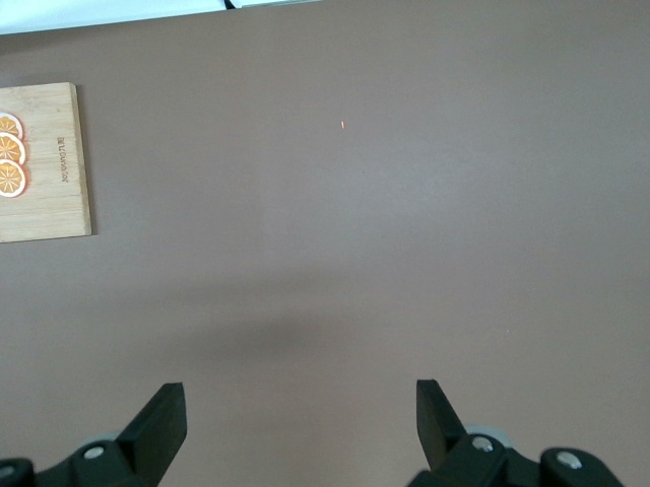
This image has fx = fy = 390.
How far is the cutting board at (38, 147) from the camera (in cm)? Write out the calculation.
Physical span ≈ 23.6 cm
Edges: (33, 85), (46, 238)
Apparent span = √((46 - 33)² + (238 - 85)²) = 154 px
Depth = focal length × physical span / apparent span = 390 × 23.6 / 154 = 59.8 cm
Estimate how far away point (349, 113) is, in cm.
60.4
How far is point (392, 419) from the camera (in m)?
0.629
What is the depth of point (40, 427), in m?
0.648
